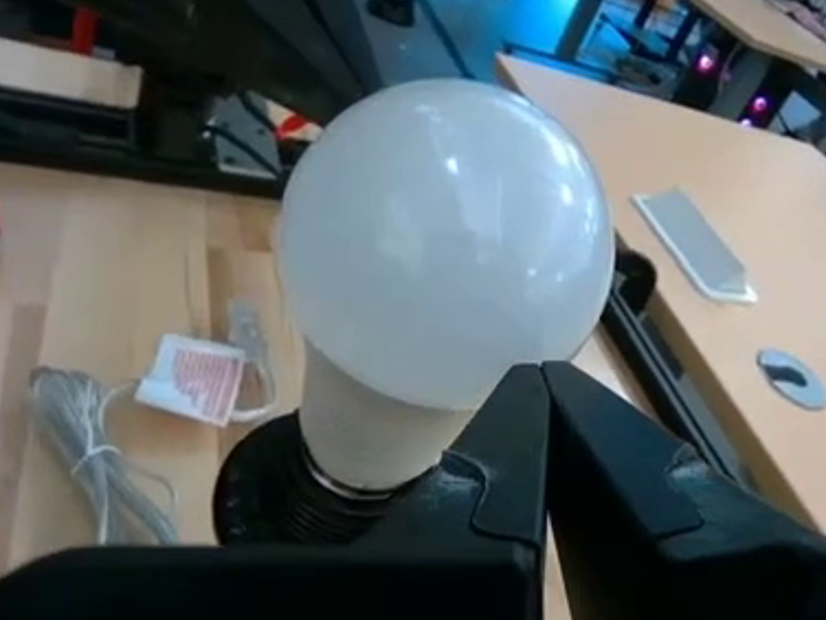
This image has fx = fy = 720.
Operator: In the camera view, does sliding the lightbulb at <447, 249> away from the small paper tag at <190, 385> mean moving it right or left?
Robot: right
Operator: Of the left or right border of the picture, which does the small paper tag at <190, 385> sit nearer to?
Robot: left
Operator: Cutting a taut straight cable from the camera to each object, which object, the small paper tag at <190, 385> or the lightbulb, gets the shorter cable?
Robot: the lightbulb
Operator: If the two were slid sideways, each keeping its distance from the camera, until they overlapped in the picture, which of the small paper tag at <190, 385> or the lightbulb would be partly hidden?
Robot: the small paper tag
